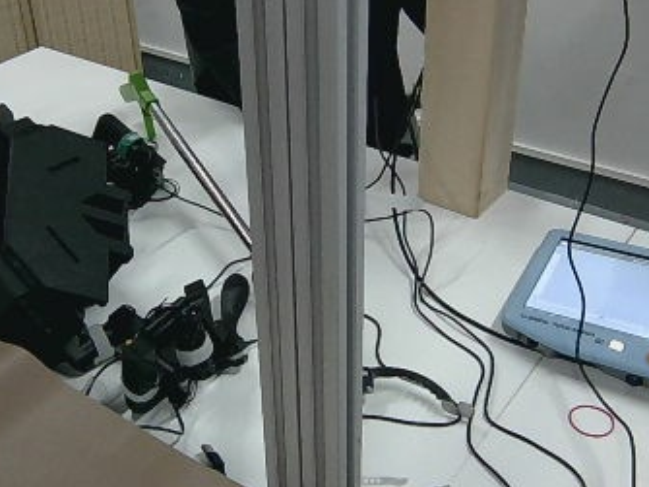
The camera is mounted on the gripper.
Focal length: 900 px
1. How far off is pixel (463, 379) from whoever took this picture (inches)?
Close to 38.4 inches.
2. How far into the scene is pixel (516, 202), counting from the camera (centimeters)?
It's roughly 125.7 centimeters from the lens.
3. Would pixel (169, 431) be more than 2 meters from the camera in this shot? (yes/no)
No.
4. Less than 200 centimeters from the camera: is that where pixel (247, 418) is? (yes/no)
Yes.
